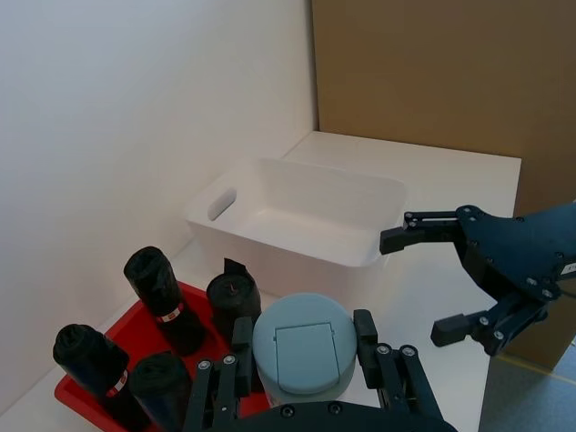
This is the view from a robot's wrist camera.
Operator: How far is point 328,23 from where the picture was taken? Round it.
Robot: roughly 81cm
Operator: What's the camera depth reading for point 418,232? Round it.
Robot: roughly 27cm
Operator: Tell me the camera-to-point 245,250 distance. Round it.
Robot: roughly 48cm
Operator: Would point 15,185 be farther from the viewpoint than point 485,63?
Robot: no
